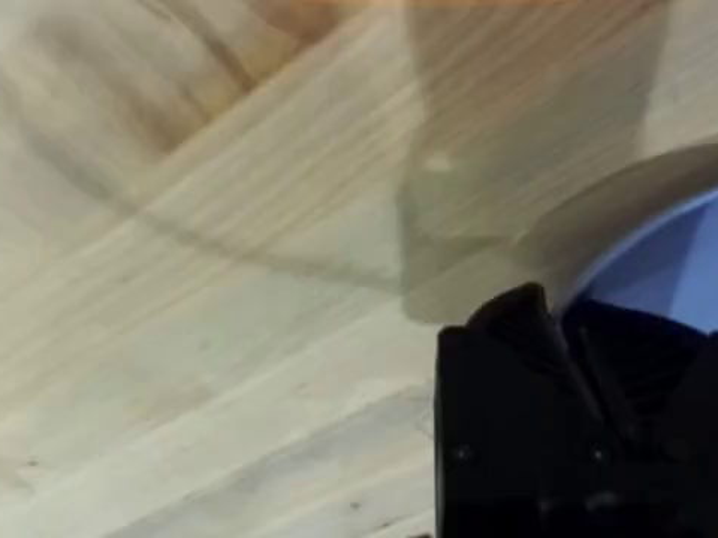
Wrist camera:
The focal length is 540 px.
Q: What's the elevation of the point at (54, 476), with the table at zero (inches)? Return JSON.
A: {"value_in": 0.0}
